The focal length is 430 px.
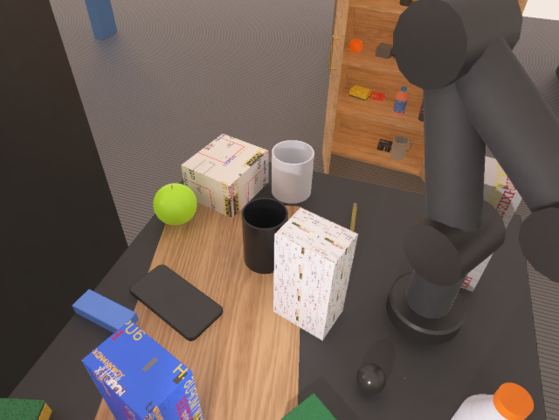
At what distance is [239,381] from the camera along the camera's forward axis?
599mm

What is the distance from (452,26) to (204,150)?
55.8 centimetres

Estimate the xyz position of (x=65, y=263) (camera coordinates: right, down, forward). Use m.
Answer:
(-0.566, 0.142, 1.140)

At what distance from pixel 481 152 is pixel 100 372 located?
1.539ft

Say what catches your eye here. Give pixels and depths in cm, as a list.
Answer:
- mug (292, 176): 82.8 cm
- block (103, 311): 65.4 cm
- box (312, 271): 56.3 cm
- phone (176, 302): 68.3 cm

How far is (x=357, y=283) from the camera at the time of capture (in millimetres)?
729

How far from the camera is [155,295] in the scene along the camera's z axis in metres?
0.692

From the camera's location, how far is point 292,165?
2.662 ft

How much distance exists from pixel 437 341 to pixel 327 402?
0.620 ft

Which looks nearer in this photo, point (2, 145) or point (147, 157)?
point (2, 145)

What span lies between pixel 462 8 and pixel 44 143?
911 millimetres

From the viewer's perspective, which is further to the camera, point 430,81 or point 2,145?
point 2,145

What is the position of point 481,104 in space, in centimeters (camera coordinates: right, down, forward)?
(20.5, -10.6, 43.5)

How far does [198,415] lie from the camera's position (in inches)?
19.26

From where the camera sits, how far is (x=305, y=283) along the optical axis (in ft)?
1.926

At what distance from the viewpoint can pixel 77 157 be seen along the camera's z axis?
42.92 inches

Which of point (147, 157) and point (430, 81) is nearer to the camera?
point (430, 81)

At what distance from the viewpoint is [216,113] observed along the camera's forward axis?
8.885ft
